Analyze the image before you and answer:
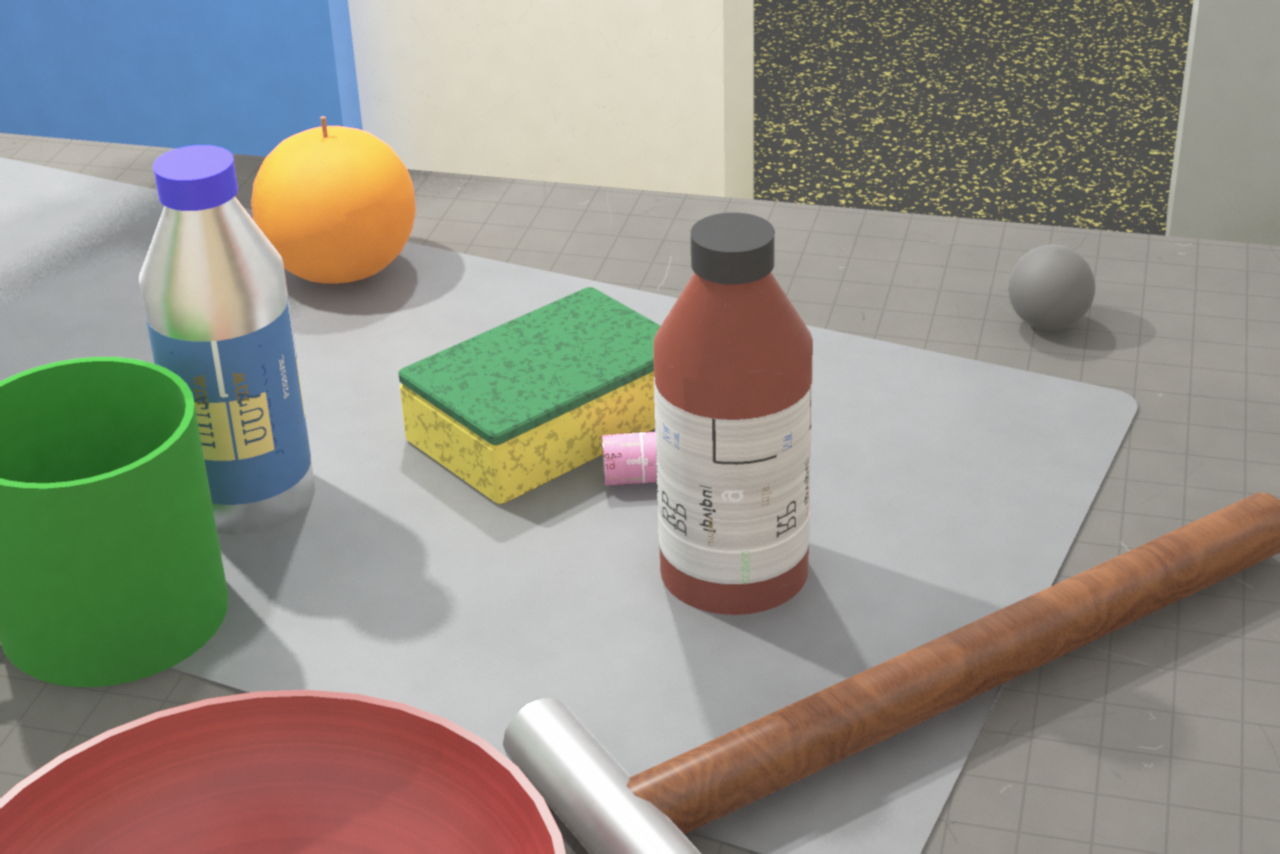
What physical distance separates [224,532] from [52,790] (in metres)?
0.201

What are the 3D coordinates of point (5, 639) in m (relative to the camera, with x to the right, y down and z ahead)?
(-0.238, 0.080, 0.764)

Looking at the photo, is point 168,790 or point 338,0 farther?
point 338,0

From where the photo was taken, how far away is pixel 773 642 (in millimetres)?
767

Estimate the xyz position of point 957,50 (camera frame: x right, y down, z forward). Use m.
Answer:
(0.472, -0.559, 3.023)

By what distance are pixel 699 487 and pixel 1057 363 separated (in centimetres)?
25.0

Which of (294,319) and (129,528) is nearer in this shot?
(129,528)

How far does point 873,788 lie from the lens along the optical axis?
0.700 meters

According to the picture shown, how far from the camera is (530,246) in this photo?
3.406 ft

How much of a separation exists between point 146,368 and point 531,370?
0.169m

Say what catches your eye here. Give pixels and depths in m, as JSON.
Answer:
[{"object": "bottle", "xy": [733, 426], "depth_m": 0.734}, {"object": "ball", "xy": [1051, 287], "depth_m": 0.928}]

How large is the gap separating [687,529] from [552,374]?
0.126 m

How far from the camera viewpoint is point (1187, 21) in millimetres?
3089

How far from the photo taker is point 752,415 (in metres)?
0.732

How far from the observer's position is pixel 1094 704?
735 mm

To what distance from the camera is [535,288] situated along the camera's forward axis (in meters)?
0.999

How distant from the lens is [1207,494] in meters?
0.841

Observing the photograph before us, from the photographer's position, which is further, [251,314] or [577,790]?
[251,314]
